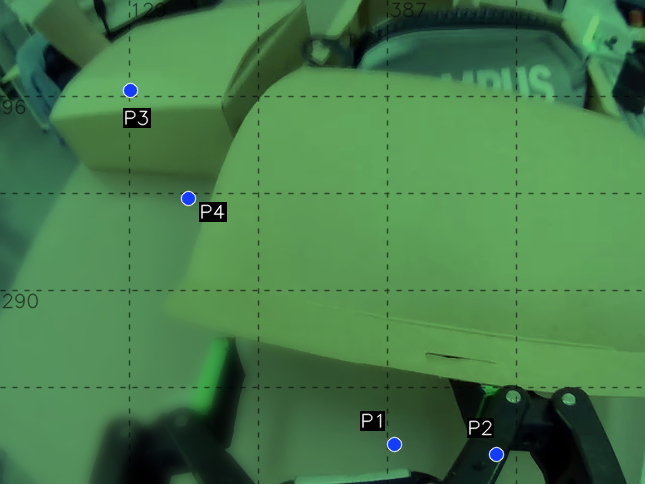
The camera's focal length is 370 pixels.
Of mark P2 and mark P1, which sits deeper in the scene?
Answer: mark P1
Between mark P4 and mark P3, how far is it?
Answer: 11.7cm
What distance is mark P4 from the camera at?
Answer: 32.5cm
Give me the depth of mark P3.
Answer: 27.6cm
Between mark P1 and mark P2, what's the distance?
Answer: 14.6cm
